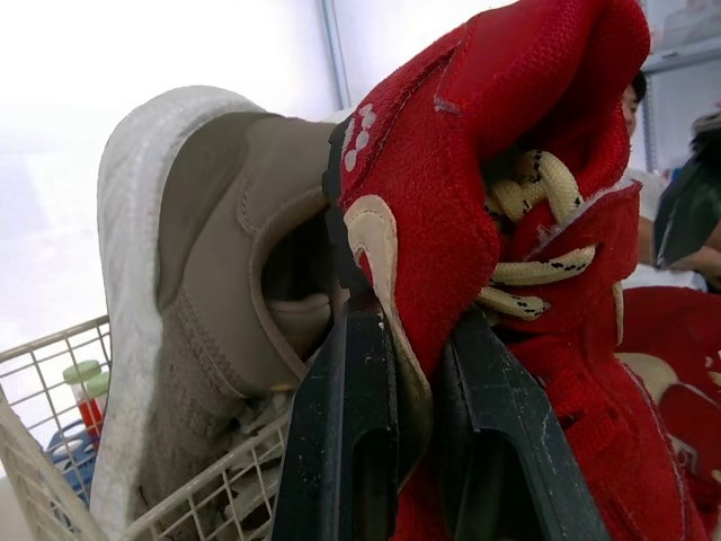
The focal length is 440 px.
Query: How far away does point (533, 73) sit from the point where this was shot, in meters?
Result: approximately 0.067 m
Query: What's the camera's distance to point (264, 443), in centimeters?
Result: approximately 14.0 cm
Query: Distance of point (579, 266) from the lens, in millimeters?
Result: approximately 79 mm
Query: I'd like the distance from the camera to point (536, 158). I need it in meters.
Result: approximately 0.081 m
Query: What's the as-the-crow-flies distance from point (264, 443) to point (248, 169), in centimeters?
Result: approximately 8.6 cm
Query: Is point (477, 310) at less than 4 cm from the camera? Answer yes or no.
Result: no
